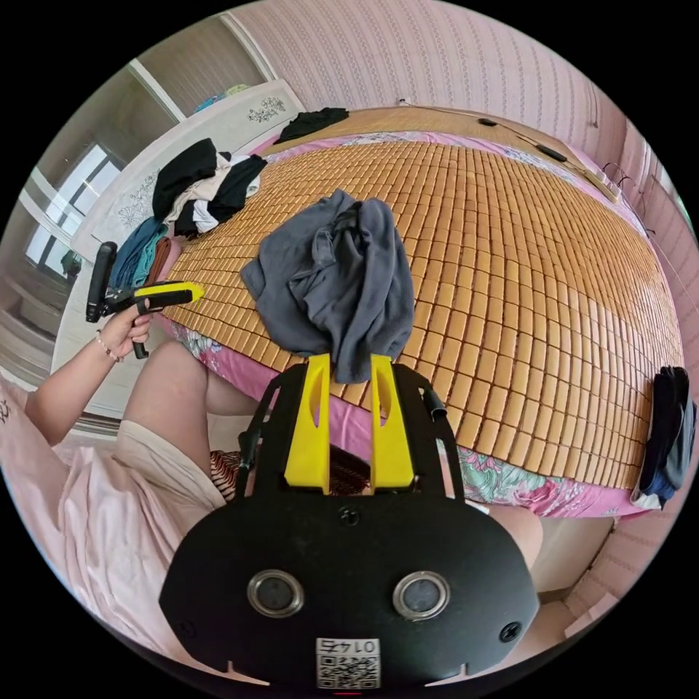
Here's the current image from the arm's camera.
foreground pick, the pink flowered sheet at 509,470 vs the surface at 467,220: The pink flowered sheet at 509,470
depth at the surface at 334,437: 243 mm
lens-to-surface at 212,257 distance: 430 mm
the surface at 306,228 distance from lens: 340 mm
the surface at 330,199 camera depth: 342 mm
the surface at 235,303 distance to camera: 341 mm
